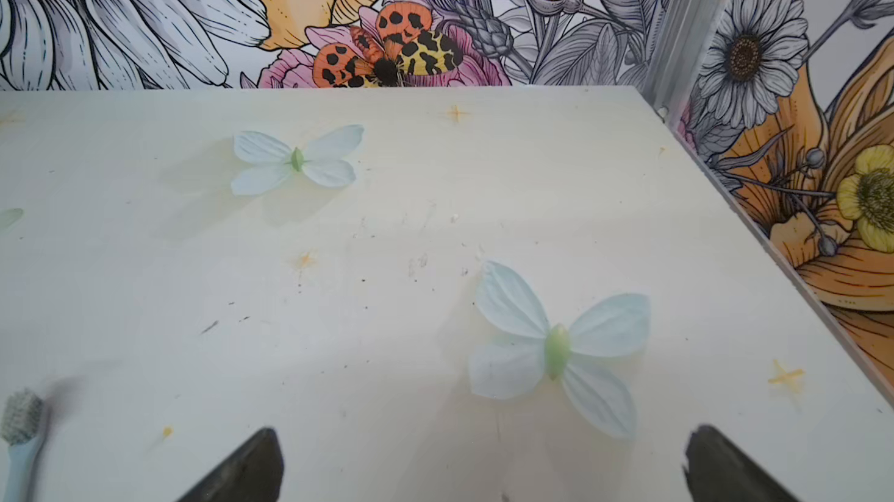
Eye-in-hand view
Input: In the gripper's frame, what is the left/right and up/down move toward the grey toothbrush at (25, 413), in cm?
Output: The gripper should go 20.5 centimetres to the left and 6.8 centimetres down.
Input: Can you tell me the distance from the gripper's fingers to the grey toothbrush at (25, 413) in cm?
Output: Around 22.4 centimetres to the grey toothbrush at (25, 413).
